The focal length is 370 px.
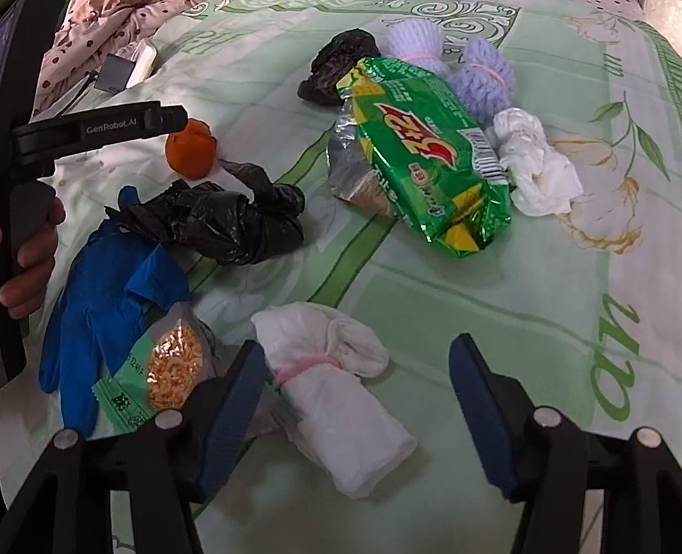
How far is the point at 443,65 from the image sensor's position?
0.935 ft

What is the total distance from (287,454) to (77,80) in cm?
96.1

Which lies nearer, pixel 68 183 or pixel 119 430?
pixel 119 430

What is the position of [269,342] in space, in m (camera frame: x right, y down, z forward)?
(-0.028, 0.026, 0.144)

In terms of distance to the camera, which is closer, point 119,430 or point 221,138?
point 119,430

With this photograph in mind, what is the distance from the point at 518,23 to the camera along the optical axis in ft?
1.215

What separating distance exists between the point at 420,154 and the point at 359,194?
6.1 centimetres

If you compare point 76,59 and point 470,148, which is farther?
point 76,59

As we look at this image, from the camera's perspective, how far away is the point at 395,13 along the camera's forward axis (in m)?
0.451

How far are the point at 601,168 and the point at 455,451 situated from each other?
0.691 feet

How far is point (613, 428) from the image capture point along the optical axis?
4.66 inches

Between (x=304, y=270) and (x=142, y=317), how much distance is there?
94mm

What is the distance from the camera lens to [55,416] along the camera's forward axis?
0.532ft

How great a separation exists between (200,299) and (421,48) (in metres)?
0.273

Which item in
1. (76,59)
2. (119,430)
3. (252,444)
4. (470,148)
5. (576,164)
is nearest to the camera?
(119,430)

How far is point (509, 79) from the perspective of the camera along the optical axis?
0.241 m

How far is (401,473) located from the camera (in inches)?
5.23

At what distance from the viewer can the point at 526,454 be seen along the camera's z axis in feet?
0.218

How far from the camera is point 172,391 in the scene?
13.7 cm

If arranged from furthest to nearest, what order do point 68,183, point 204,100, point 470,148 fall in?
point 204,100
point 68,183
point 470,148

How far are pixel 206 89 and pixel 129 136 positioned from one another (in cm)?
26.8

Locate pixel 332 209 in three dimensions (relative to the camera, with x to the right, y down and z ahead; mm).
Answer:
(-5, -43, 234)

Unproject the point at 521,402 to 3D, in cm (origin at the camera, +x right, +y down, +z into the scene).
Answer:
(4.4, 3.2, 8.1)
